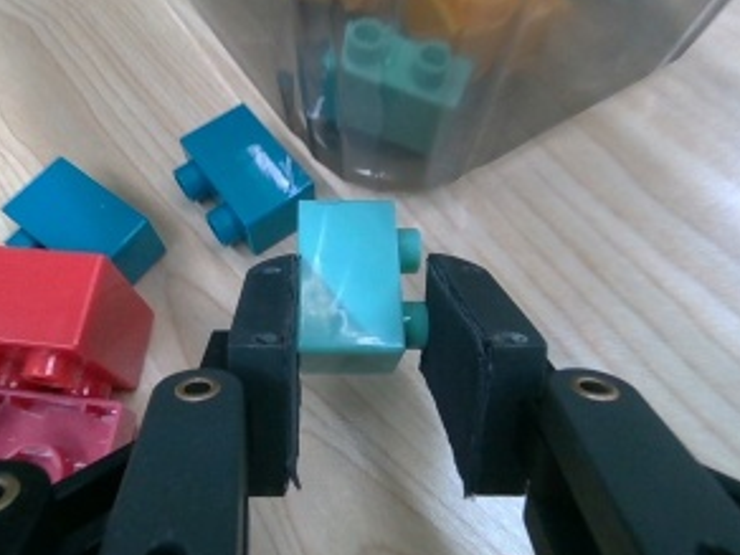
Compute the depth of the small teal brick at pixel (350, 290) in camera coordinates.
0.094 m

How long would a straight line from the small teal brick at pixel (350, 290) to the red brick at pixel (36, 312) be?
0.057 m

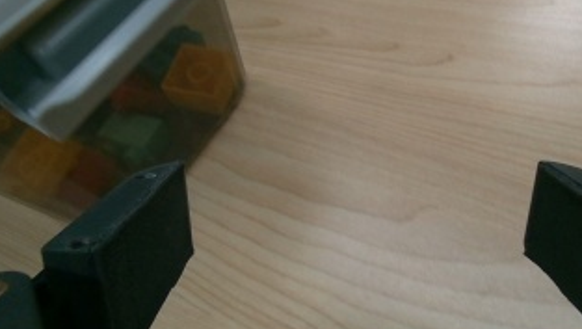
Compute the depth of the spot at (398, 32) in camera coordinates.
0.247 m

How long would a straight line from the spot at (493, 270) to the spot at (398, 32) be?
0.153 m

